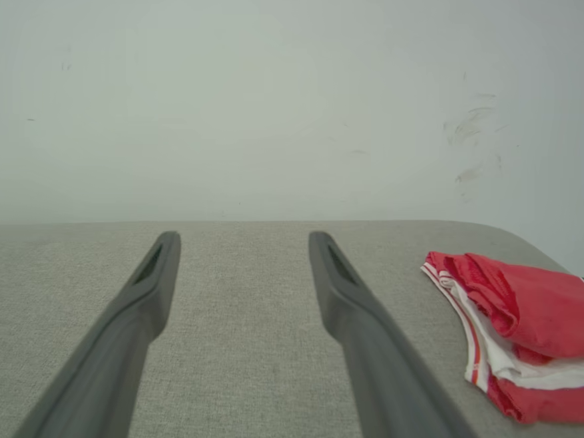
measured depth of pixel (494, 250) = 17.6 in
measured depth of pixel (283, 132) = 24.4 in
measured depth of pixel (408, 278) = 14.7 in
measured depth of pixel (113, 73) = 22.3 in
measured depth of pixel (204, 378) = 9.4 in
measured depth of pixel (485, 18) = 22.1 in
